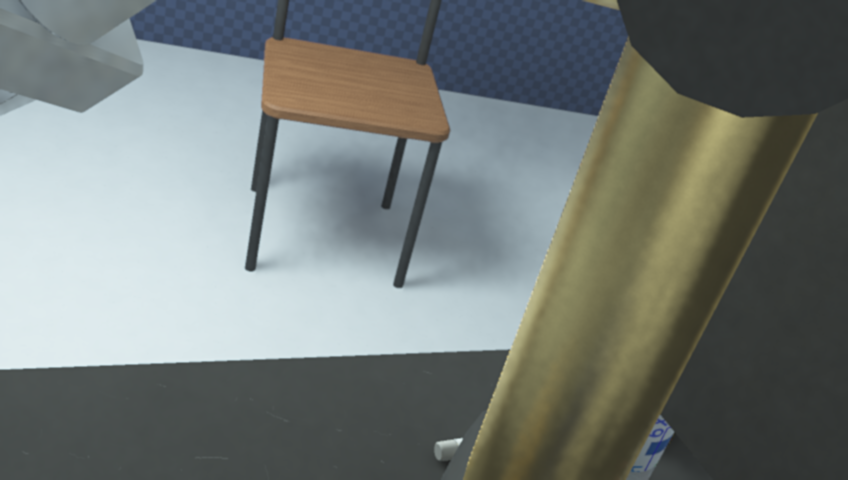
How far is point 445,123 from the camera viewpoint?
2087mm

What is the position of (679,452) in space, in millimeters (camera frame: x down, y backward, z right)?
(177, -738, 213)

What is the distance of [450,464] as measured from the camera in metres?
0.470

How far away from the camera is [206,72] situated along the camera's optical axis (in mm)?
3080

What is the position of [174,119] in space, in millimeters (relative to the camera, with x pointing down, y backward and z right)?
(-375, -2752, -775)

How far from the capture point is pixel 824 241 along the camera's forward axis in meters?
0.426

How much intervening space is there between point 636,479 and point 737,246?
0.379 meters

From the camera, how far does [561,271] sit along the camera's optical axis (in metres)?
0.346

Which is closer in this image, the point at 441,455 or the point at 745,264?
the point at 745,264

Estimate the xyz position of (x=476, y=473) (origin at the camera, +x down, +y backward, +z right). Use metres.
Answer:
(0.109, -0.415, 0.025)

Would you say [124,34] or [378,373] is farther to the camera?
[378,373]

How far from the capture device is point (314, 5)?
3.178 metres

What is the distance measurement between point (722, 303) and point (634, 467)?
0.207m

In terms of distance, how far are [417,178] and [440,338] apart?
77.6 cm

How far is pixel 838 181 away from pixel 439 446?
1.170 feet

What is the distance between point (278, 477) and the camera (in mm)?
620

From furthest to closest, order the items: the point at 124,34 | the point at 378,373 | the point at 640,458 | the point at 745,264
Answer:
the point at 378,373
the point at 640,458
the point at 124,34
the point at 745,264

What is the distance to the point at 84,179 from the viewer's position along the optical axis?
2.369 m

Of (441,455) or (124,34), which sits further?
(441,455)

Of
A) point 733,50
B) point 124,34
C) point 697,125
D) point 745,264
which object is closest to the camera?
point 733,50

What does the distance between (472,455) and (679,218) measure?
0.564 ft

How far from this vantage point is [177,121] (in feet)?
9.010

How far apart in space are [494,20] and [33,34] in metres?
2.975
